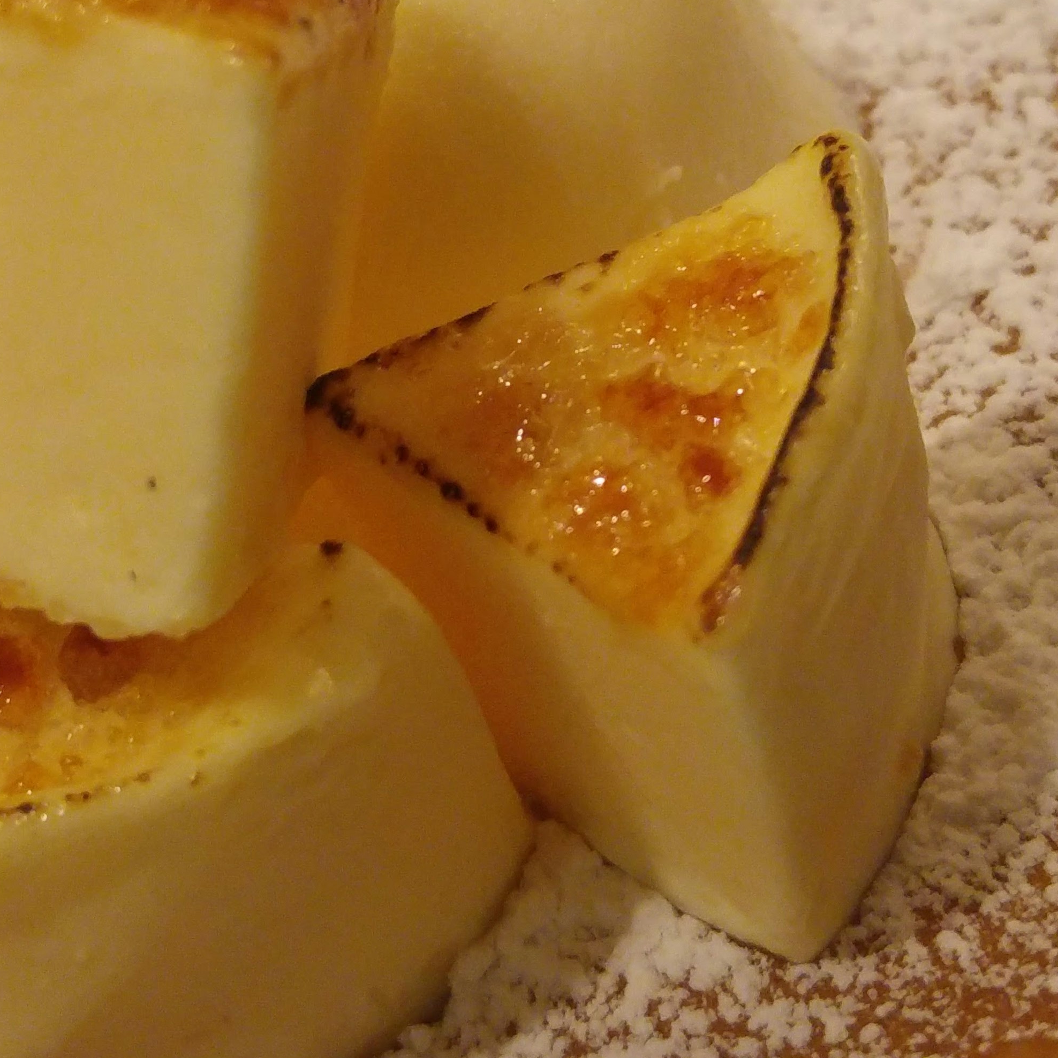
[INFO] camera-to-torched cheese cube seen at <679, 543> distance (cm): 16.6
